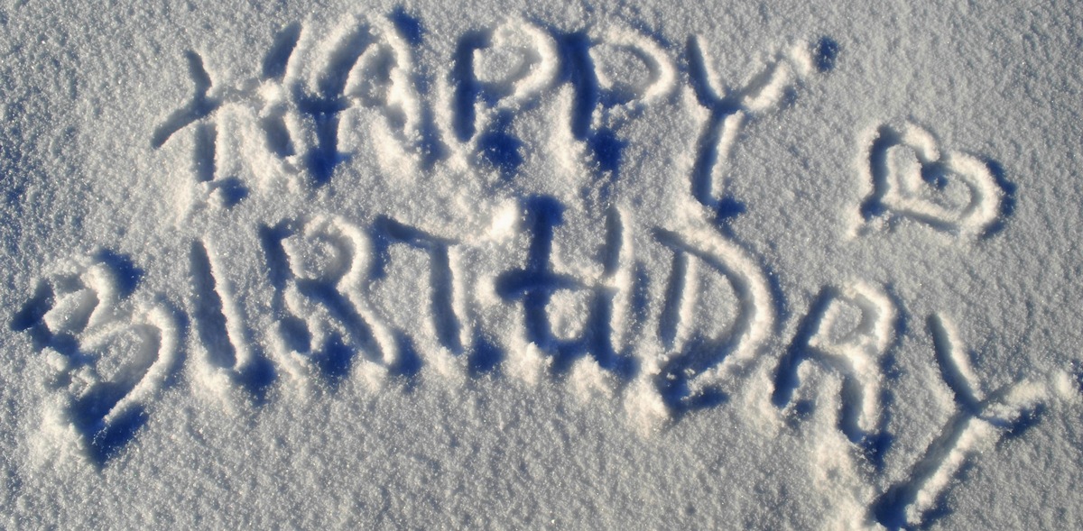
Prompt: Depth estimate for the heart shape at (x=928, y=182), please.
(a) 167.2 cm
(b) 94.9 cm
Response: b

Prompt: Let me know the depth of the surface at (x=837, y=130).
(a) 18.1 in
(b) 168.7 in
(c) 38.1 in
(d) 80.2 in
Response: c

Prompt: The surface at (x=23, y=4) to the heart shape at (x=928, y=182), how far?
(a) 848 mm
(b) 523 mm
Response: a

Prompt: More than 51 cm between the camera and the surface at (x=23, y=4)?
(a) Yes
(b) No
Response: a

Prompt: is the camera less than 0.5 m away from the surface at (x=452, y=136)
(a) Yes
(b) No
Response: b

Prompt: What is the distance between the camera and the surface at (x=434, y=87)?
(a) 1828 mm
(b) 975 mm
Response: b

